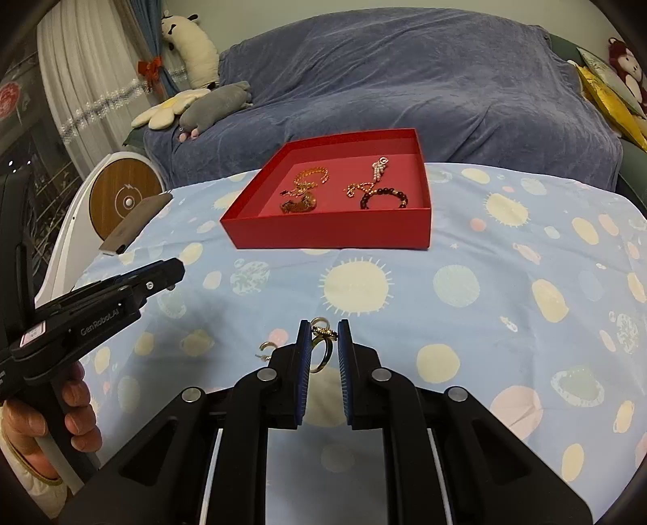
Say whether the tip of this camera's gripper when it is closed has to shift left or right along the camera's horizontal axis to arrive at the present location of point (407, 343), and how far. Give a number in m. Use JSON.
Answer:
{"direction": "right", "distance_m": 0.065}

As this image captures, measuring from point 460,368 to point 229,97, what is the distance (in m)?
1.42

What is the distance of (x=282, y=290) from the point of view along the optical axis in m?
0.25

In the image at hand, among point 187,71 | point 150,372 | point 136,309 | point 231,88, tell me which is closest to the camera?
point 136,309

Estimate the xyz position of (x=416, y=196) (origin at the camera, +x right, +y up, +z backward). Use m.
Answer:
(0.121, 0.085, -0.301)

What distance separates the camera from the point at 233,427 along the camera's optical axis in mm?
49

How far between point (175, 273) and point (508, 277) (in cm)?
29.0

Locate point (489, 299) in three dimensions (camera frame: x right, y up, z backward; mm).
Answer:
(150, -33, -186)

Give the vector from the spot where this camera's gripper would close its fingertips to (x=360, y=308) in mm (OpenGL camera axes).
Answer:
(32, -5, -86)

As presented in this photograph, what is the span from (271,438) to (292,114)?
982 millimetres

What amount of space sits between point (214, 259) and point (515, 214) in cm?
39.9

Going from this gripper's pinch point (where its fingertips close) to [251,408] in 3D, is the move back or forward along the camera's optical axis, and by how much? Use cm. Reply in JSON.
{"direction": "back", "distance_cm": 7.2}

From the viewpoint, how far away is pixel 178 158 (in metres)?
1.02

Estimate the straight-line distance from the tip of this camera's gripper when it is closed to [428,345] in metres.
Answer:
0.10

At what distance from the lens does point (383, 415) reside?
0.06 meters

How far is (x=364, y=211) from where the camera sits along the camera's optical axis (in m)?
0.22

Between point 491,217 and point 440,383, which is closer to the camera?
point 440,383

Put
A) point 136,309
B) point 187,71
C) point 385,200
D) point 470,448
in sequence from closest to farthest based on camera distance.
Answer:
point 470,448 → point 136,309 → point 385,200 → point 187,71

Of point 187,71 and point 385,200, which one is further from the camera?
point 187,71

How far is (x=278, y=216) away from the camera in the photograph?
0.26m

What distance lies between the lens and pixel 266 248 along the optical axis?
0.993 feet

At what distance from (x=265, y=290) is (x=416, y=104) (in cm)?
75.7

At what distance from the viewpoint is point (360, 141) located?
15.54 inches

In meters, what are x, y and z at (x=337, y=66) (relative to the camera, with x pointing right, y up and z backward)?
(0.063, 0.919, -0.902)

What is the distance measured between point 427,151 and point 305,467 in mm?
822

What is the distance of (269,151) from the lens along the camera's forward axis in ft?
2.86
